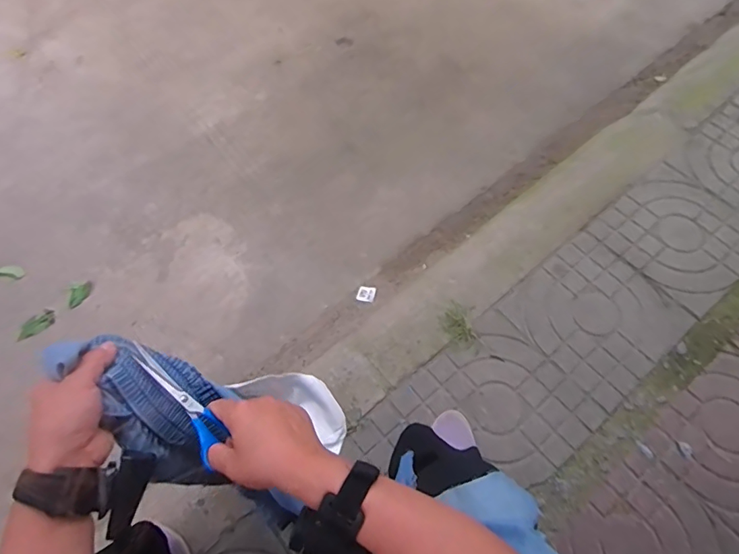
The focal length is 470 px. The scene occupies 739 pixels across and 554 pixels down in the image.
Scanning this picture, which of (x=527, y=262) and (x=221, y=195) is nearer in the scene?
(x=527, y=262)

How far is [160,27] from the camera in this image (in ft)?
5.010

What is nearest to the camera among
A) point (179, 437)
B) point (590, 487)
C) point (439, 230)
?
point (179, 437)

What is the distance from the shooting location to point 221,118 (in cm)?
135.9

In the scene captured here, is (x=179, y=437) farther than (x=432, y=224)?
No

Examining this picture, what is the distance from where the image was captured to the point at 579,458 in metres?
0.853

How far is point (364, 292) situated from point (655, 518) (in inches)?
26.77

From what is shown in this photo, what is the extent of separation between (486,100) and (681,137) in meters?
0.495

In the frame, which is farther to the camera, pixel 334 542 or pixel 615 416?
pixel 615 416

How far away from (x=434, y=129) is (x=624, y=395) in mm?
801

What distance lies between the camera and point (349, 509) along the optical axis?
0.365 metres

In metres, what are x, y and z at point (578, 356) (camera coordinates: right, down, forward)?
(0.413, 0.158, 0.930)

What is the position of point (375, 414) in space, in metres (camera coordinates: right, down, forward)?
(0.012, 0.265, 0.903)

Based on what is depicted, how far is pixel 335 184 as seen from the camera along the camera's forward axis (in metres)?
1.234

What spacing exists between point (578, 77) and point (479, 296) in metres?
0.798

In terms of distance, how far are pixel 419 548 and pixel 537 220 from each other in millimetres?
867

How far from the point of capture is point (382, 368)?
3.017 ft

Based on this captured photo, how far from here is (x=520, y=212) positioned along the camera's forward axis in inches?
43.74

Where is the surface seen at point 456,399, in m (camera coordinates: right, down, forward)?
(0.167, 0.236, 0.905)

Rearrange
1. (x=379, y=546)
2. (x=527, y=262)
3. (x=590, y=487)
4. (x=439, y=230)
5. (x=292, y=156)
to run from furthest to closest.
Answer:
(x=292, y=156) > (x=439, y=230) > (x=527, y=262) > (x=590, y=487) > (x=379, y=546)

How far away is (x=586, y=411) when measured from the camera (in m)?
0.895

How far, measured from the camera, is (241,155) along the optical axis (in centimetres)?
128.3

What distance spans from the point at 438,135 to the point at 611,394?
2.512ft
